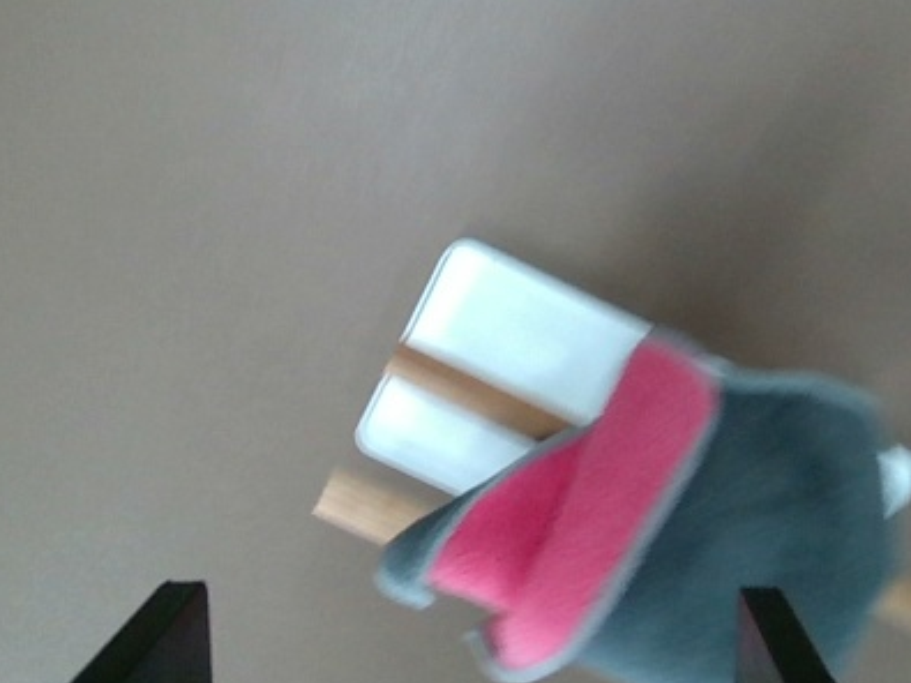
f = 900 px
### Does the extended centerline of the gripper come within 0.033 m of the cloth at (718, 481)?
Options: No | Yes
No

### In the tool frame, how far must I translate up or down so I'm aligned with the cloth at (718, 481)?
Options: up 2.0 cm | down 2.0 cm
down 2.0 cm

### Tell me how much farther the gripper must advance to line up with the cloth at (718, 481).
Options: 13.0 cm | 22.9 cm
13.0 cm

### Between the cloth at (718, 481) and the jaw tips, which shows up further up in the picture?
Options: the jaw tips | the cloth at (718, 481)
the cloth at (718, 481)

